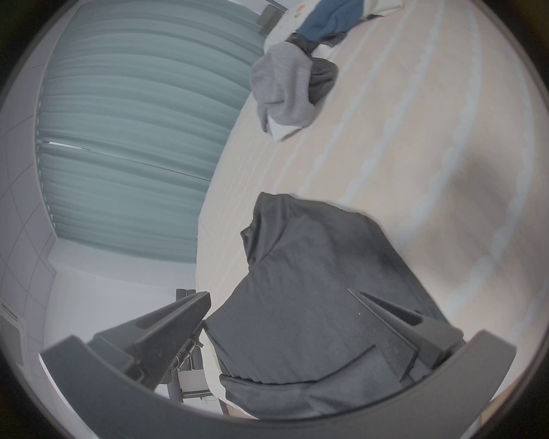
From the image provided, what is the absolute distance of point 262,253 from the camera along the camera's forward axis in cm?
27.9

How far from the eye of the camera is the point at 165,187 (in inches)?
53.89

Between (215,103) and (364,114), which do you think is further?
(215,103)

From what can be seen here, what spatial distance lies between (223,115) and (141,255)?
2.250 m

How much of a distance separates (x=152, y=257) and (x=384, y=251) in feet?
8.980

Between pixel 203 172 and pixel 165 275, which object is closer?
pixel 203 172

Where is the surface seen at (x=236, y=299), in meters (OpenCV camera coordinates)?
(-0.100, 0.208, 0.351)

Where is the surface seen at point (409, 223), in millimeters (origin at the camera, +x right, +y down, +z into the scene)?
(124, 3, 107)

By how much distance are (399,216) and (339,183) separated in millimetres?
85

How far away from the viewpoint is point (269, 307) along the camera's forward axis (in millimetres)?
240

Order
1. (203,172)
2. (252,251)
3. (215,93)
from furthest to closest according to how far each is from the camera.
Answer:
(203,172) → (215,93) → (252,251)

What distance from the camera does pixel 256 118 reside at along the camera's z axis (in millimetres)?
531

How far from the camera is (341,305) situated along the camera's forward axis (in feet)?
0.459

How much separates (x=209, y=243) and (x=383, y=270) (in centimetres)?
78.7

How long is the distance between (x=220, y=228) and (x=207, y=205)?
1.910 feet

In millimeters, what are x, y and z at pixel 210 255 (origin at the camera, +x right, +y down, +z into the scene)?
(-318, 176, 687)

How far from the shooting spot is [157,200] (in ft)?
4.643

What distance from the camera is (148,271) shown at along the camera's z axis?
1770 millimetres

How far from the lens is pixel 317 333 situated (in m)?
0.153

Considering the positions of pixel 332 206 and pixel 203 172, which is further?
pixel 203 172

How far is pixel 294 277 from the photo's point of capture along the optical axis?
0.207 metres

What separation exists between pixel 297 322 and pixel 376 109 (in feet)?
1.009

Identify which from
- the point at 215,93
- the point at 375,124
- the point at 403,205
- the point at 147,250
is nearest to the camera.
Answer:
the point at 403,205
